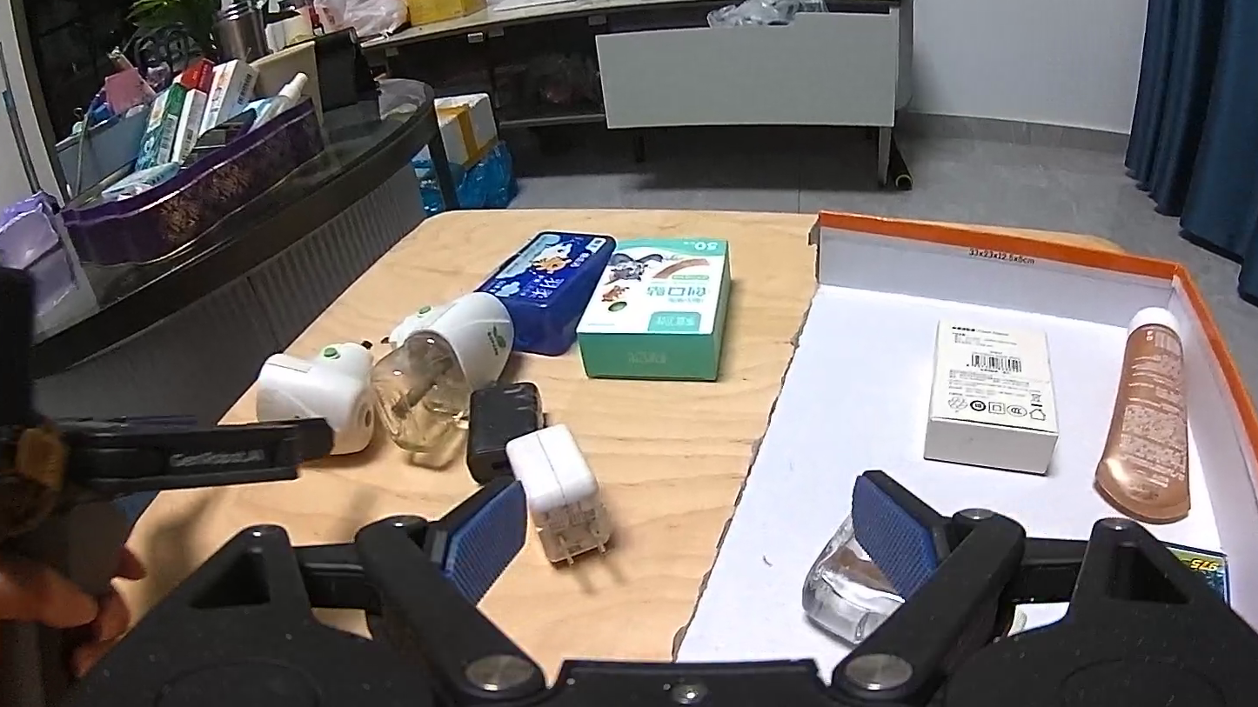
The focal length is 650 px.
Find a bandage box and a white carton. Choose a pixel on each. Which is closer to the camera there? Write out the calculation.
Bandage box: at (658, 310), depth ≈ 34.4 cm
White carton: at (991, 380), depth ≈ 27.6 cm
Compare the depths: 27.6 < 34.4
Closer: white carton
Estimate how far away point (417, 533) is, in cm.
9.3
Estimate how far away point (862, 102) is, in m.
1.244
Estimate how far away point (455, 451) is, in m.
0.313
